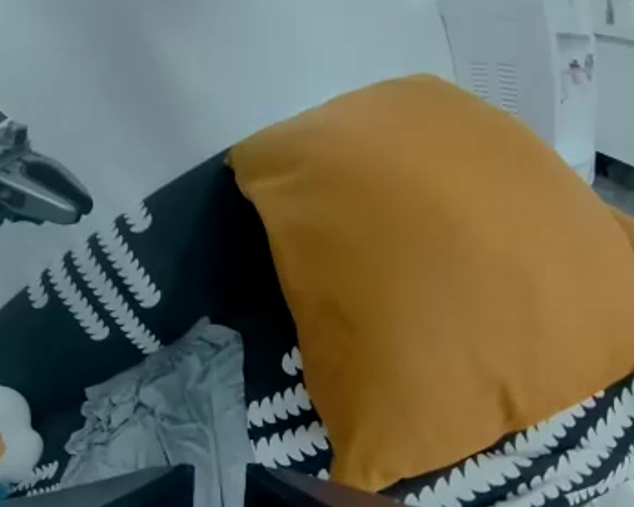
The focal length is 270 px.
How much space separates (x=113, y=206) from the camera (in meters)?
0.44

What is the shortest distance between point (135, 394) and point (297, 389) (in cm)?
29.3

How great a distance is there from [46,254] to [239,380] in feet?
1.54

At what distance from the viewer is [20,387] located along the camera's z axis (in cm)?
31.7

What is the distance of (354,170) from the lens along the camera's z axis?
0.31 metres

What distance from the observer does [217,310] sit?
0.50 meters

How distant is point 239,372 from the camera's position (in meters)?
0.39

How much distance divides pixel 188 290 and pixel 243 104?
1.201ft

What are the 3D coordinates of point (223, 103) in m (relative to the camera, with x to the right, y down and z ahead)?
(-0.154, -0.286, 0.489)

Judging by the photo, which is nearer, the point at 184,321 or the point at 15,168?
the point at 15,168

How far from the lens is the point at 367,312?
25.4 centimetres

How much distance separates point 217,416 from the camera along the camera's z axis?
0.33m

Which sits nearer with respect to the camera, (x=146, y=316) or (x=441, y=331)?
(x=441, y=331)

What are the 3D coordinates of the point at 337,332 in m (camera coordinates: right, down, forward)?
(0.023, 0.076, 0.269)

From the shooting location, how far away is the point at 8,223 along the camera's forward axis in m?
0.33

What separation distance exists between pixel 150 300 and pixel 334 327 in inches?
14.10

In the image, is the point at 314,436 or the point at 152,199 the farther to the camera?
the point at 152,199
